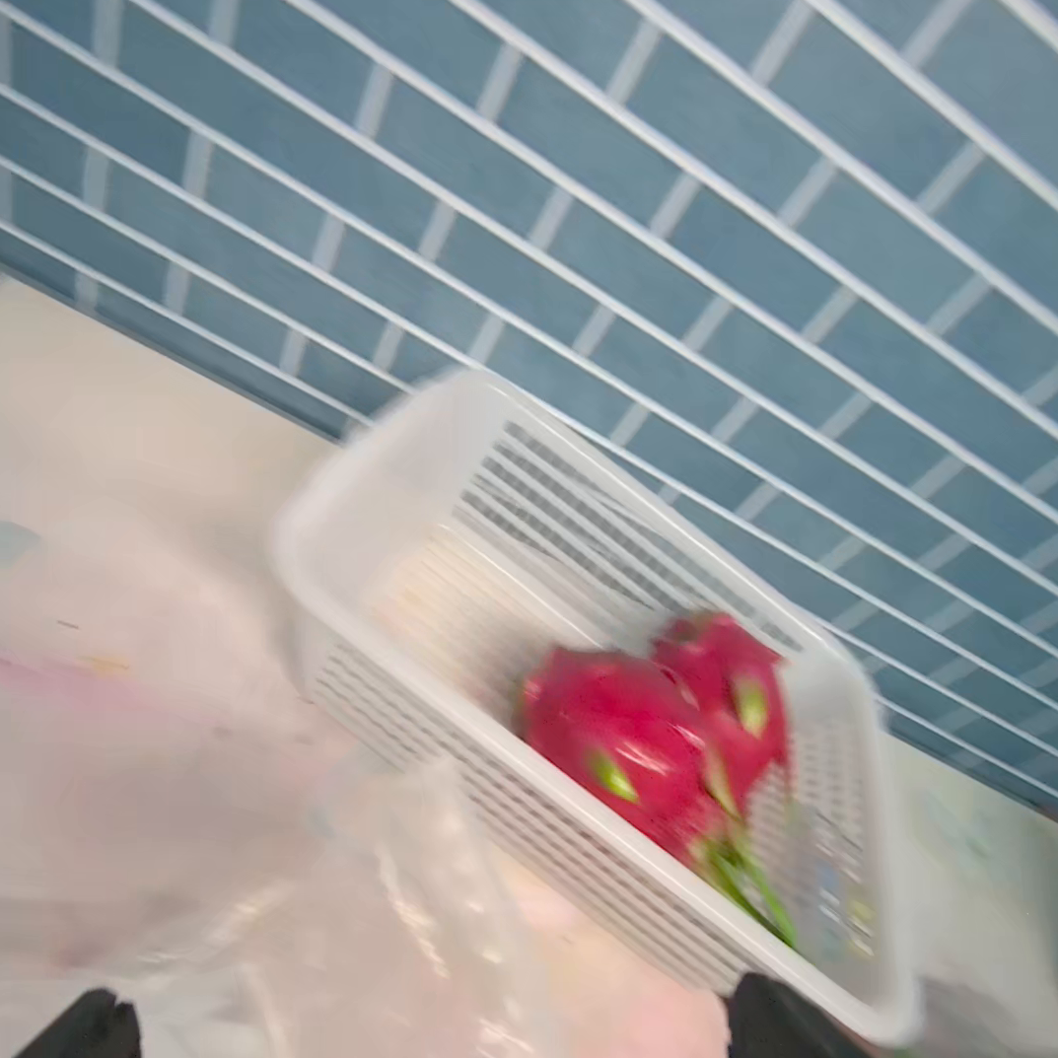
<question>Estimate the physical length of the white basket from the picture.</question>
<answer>0.361 m</answer>
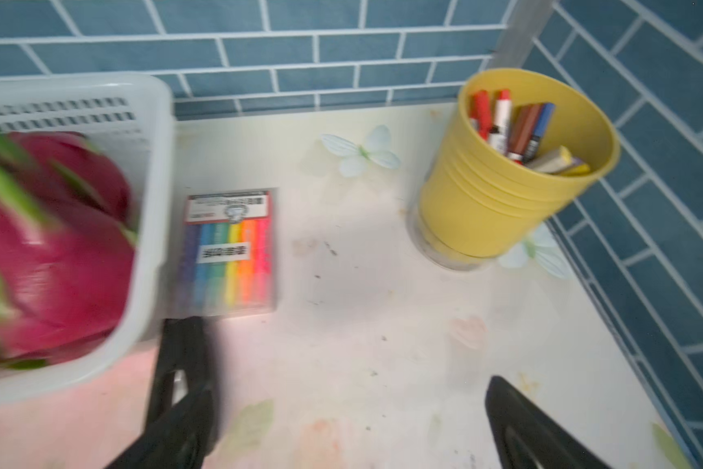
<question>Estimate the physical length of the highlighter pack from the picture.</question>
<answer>0.139 m</answer>
